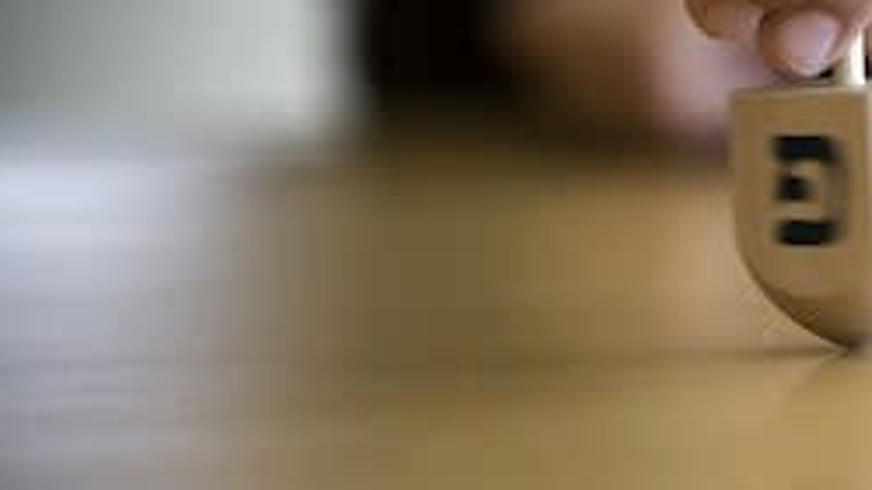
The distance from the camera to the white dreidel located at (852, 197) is 339 mm.
